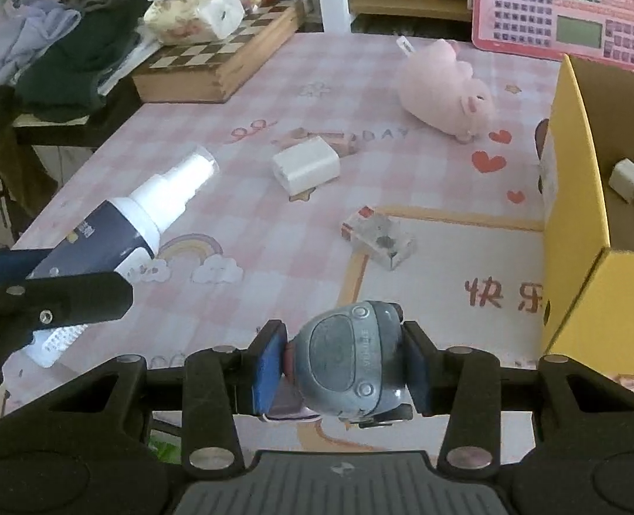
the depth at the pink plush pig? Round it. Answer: The depth is 15 inches.
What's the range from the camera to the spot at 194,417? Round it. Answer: Somewhere near 3 inches.
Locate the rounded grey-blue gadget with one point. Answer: 349,359
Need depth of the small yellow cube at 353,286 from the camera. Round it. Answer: I'd need a view that shows the small yellow cube, and this one doesn't.
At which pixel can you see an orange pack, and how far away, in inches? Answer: There isn't an orange pack in this view.
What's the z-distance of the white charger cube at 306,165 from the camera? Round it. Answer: 15 inches from the camera.
